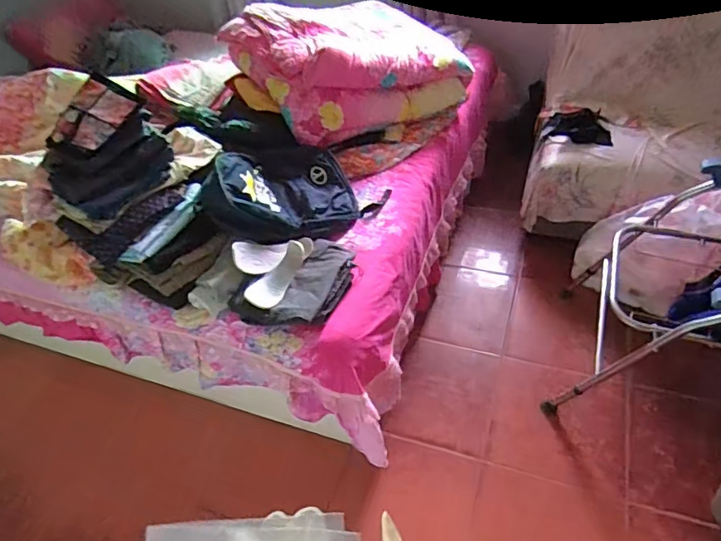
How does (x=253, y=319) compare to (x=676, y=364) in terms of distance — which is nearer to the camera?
(x=253, y=319)

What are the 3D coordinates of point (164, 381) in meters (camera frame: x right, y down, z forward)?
(-0.612, 0.347, 1.572)

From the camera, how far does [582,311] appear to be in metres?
1.810

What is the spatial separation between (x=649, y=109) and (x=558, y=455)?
1305 millimetres

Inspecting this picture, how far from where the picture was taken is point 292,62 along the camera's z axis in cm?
151.2

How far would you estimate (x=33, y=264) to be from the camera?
1482 mm

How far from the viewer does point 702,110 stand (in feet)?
6.255

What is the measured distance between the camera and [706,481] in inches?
53.99

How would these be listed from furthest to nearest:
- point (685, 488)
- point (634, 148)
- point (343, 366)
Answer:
point (634, 148) > point (685, 488) > point (343, 366)

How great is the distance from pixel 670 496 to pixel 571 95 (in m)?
1.445

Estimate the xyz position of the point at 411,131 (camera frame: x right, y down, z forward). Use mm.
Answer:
(170, -465, 1727)

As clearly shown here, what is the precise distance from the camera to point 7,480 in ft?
5.105

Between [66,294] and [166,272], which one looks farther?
[66,294]

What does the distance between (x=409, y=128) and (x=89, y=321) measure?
118.7 centimetres

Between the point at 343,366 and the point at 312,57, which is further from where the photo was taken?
the point at 312,57

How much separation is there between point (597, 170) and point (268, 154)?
1.075m

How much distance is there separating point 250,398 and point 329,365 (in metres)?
0.370

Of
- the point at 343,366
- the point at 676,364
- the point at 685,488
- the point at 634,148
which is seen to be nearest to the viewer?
the point at 343,366

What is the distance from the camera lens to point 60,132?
4.127 feet

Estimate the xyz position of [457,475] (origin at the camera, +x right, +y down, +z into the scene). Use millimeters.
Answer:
(282, 593, 1459)

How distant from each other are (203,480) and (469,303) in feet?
3.605

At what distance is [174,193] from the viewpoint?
1350 millimetres

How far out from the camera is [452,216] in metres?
2.021
